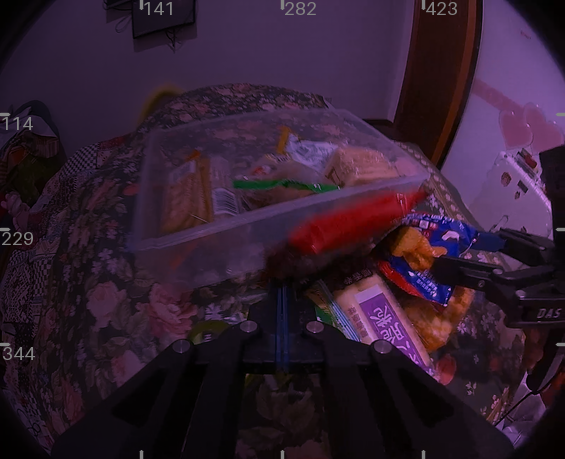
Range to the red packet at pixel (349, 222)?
approx. 4.0 inches
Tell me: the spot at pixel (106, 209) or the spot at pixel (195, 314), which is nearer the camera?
the spot at pixel (195, 314)
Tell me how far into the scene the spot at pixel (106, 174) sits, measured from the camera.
approx. 10.3 inches
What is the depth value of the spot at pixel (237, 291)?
approx. 6.5 inches
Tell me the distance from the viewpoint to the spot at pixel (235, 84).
approx. 24.6 inches
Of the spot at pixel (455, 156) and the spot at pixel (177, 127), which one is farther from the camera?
the spot at pixel (455, 156)
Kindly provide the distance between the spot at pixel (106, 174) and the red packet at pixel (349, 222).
approx. 14.6 inches
